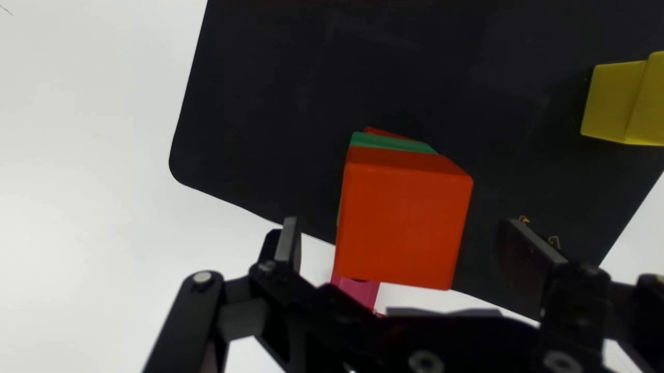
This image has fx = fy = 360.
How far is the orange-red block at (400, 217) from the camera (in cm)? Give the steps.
True size ≈ 4.9 cm
Edges: (340, 210), (464, 225)
Size in pixels = sqrt((464 - 340)^2 + (225 - 210)^2) = 125 px
Distance from the camera = focal length * true size / size in pixels = 360 * 4.9 / 125 = 14.1 cm
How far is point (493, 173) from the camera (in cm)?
28.3
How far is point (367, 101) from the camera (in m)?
0.28
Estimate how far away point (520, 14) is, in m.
0.25
